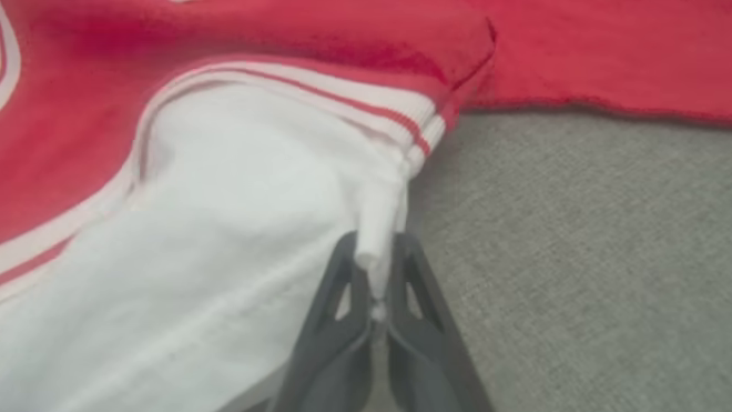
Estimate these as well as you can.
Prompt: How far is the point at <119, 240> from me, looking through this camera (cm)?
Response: Roughly 10.6cm

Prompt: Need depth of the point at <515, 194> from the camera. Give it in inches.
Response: Roughly 6.2in

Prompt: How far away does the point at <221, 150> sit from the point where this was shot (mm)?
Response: Roughly 115mm

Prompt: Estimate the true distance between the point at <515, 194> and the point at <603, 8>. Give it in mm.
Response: Roughly 90mm

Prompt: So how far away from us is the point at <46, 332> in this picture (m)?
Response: Roughly 0.106m

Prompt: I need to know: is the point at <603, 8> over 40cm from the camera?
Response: No

